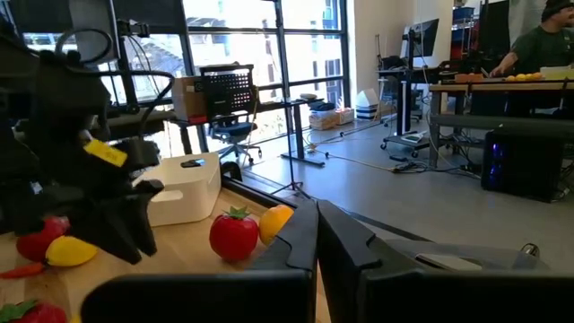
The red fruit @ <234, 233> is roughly 6.5 centimetres across.
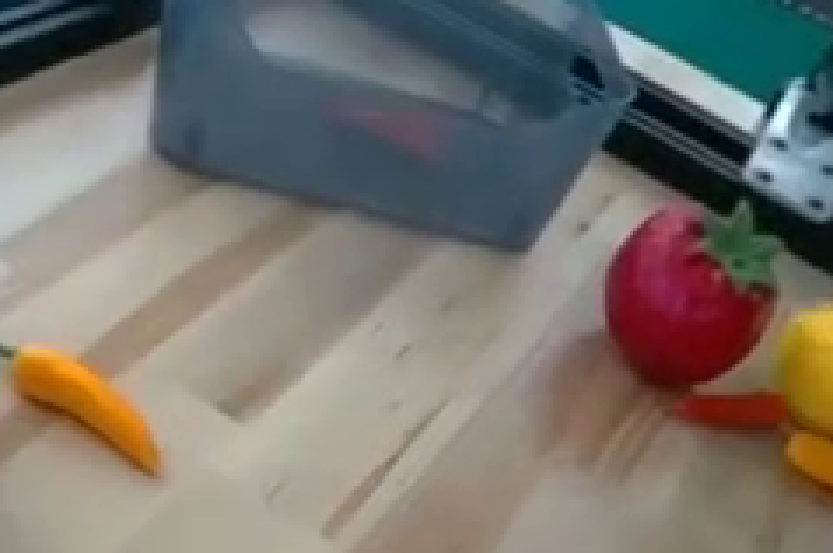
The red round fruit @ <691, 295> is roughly 6.5 centimetres across.
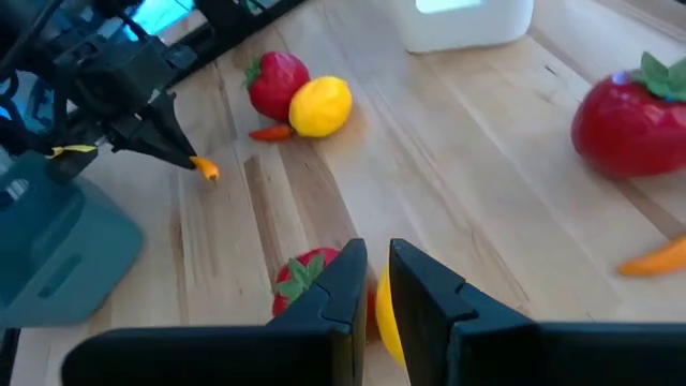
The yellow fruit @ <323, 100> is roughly 6.0 centimetres across.
